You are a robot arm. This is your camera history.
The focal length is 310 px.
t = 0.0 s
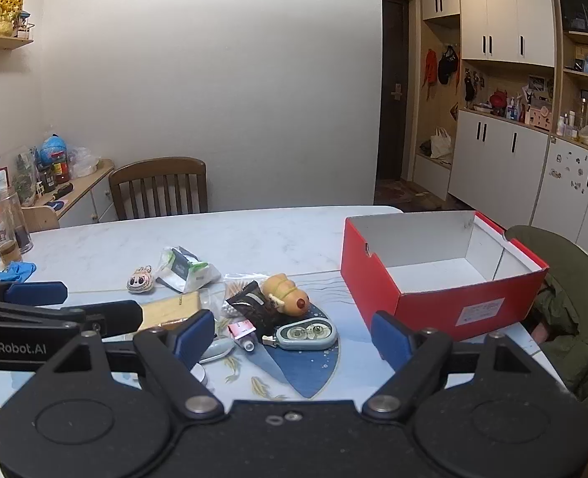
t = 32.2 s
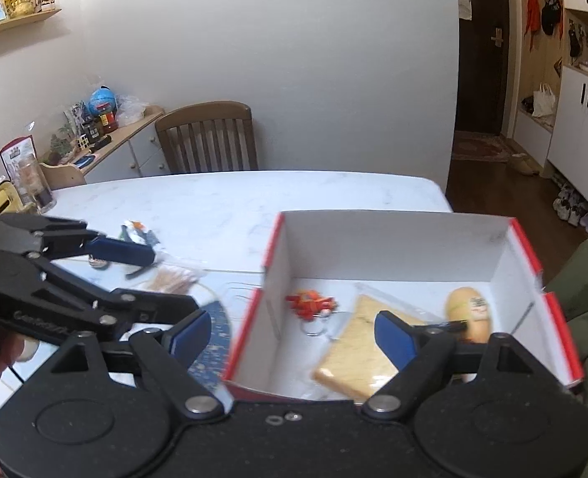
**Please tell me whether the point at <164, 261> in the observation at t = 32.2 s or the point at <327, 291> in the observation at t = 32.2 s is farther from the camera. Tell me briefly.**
The point at <164, 261> in the observation at t = 32.2 s is further away.

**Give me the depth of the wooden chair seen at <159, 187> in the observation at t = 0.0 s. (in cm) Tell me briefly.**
129 cm.

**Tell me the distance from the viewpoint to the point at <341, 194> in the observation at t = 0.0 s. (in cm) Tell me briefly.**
Close to 154 cm.

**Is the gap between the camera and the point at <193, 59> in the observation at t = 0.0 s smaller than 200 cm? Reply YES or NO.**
YES

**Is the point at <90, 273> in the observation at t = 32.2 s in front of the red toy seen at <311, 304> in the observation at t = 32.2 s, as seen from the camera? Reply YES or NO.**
NO

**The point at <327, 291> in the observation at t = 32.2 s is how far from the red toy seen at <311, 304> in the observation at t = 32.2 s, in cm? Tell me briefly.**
About 4 cm.

